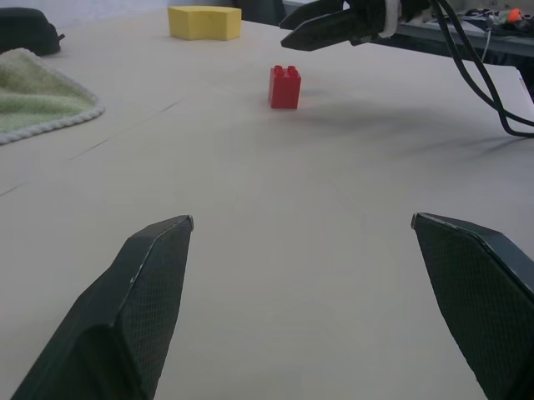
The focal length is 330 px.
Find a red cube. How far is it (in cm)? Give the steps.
Pixel: (284, 87)
Opposite edges: (283, 107), (286, 69)
Apparent size = √((286 - 283)² + (107 - 69)²) = 38 px
Actual size ≈ 4.1 cm
Distance from the camera = focal length × actual size / apparent size = 330 × 4.1 / 38 = 35.6 cm
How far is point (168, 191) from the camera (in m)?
0.24
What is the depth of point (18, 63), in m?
0.36
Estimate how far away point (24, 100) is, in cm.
31.8
